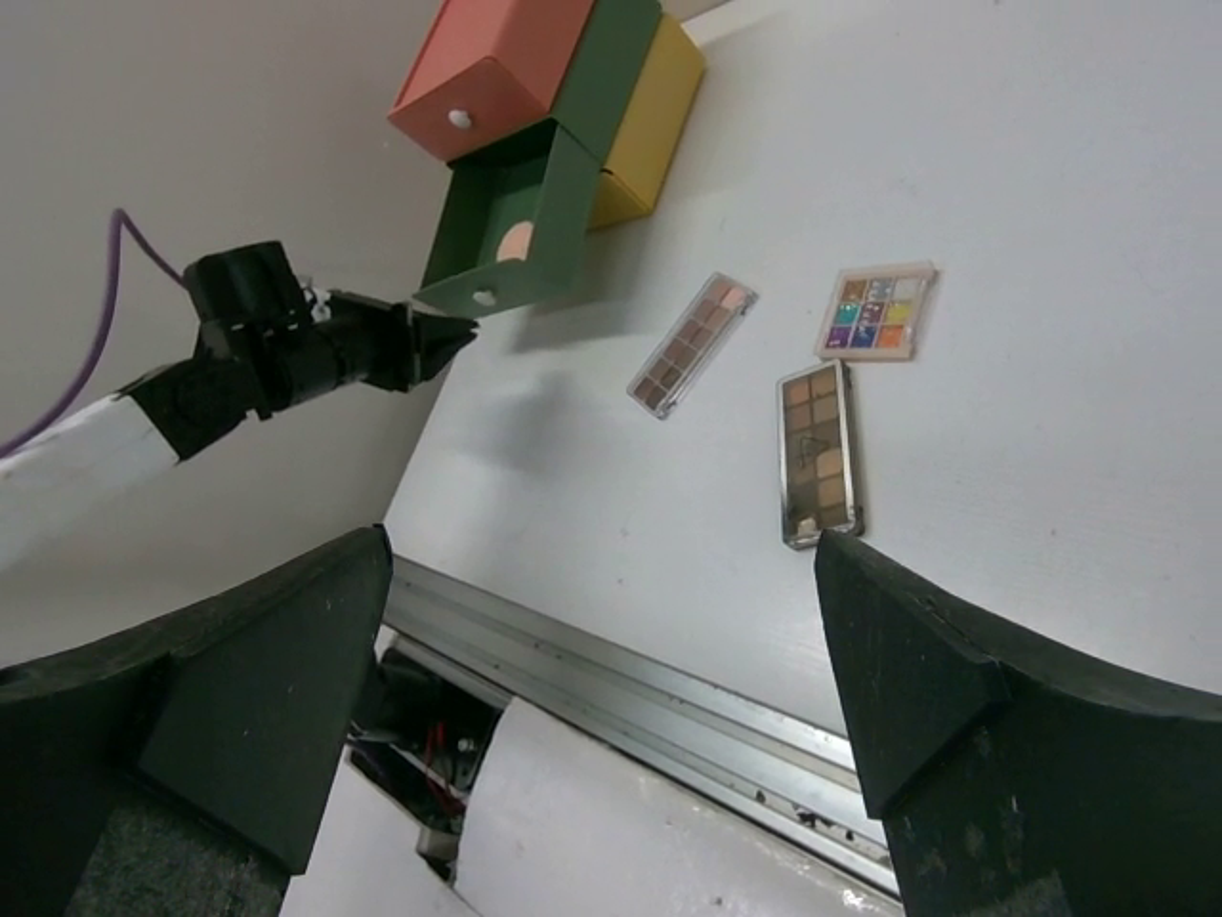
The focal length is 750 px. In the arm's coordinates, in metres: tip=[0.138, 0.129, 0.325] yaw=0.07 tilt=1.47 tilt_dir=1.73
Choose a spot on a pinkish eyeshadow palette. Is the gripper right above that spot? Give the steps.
Pinkish eyeshadow palette: pixel (875, 306)
Going straight down, the gripper lands at: (1066, 765)
Offset right in the image ≈ -0.034 m
Offset up in the image ≈ 0.301 m
Image right, in the arm's axes = (cos(yaw), sin(yaw)) = (cos(0.07), sin(0.07)) = (0.998, 0.070)
Image up, in the arm's axes = (-sin(yaw), cos(yaw)) = (-0.070, 0.998)
Move = offset right · image right + offset up · image up = -0.034 · (0.998, 0.070) + 0.301 · (-0.070, 0.998) = (-0.055, 0.298) m
Target = tip + move = (0.138, 0.129) + (-0.055, 0.298) = (0.083, 0.427) m
Length of the move = √((-0.055)² + 0.298²) = 0.303 m
Lined up (within 0.02 m)? 0.303 ≥ 0.02, so no
